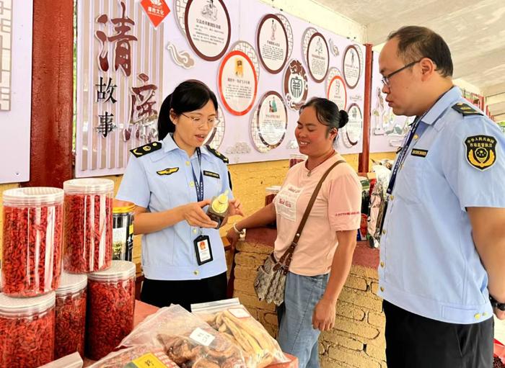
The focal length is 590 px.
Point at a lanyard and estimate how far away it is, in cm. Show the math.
Pixel: (407, 145)
Edges: (387, 193), (452, 87)
Apparent size = sqrt((452 - 387)**2 + (193 - 87)**2) = 124 px
Physical size ~ 33.7 cm
Depth = focal length * physical size / apparent size = 590 * 33.7 / 124 = 160.3 cm
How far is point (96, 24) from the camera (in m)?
2.00
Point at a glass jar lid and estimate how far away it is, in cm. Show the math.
Pixel: (89, 186)
Edges: (63, 186), (113, 185)
Apparent size = sqrt((113 - 63)**2 + (186 - 185)**2) = 50 px
Physical size ~ 10.1 cm
Depth = focal length * physical size / apparent size = 590 * 10.1 / 50 = 119.2 cm
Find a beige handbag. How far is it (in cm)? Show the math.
Pixel: (281, 266)
Edges: (261, 299), (339, 160)
Apparent size = sqrt((339 - 261)**2 + (299 - 160)**2) = 159 px
Physical size ~ 51.4 cm
Depth = focal length * physical size / apparent size = 590 * 51.4 / 159 = 190.7 cm
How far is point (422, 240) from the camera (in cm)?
147.6
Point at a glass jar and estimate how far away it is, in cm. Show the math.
Pixel: (110, 308)
Edges: (97, 359), (120, 261)
Apparent size = sqrt((120 - 97)**2 + (359 - 261)**2) = 101 px
Physical size ~ 20.5 cm
Depth = focal length * physical size / apparent size = 590 * 20.5 / 101 = 119.8 cm
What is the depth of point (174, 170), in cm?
173.2
